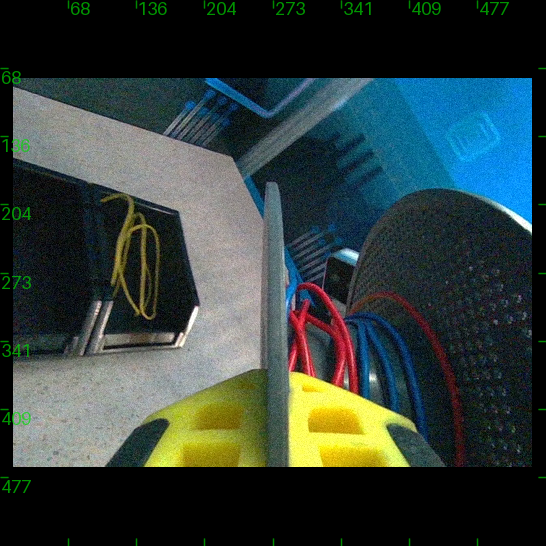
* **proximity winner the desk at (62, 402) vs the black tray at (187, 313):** desk
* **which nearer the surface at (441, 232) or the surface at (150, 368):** surface at (441, 232)
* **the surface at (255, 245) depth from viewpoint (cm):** 72
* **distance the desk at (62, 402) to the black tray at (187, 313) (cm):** 15
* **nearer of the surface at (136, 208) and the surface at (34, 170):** surface at (34, 170)
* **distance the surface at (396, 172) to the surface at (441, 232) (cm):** 67
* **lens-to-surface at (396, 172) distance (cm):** 71
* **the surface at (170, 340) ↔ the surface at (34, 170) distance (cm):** 23
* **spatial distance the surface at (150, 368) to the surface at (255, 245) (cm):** 39
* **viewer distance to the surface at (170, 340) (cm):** 39
